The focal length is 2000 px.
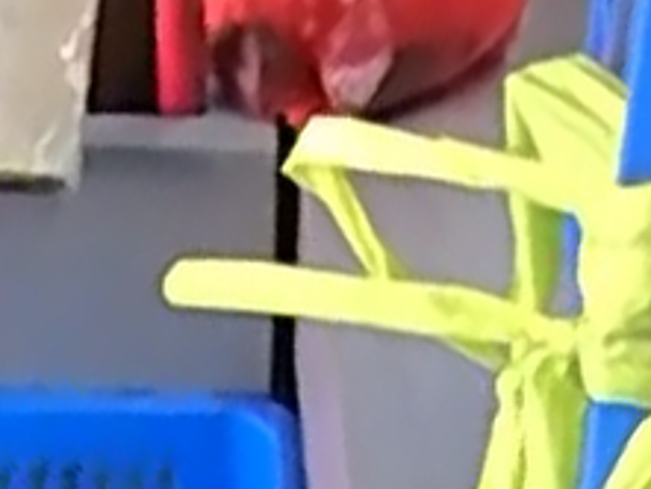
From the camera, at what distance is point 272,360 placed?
3.135 ft

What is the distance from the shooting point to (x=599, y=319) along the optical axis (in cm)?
46.4

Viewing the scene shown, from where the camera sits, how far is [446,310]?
49.5cm

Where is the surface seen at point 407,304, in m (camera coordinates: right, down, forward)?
(0.021, 0.015, 0.501)

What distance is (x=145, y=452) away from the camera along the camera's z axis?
39.11 inches

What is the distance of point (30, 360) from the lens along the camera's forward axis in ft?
3.24

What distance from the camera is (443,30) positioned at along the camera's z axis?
0.95 m

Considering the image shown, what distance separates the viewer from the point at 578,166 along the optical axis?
50.1cm

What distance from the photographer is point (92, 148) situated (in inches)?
36.34

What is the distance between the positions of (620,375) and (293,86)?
1.591ft

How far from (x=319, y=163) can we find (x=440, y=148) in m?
0.05

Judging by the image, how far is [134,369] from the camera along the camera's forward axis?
0.97 m

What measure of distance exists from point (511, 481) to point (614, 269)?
185mm

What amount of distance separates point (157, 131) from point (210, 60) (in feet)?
0.15

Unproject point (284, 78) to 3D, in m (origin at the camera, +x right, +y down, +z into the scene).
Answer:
(-0.019, -0.077, 0.932)

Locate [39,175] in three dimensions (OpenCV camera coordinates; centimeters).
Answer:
(-12.4, -3.0, 88.6)
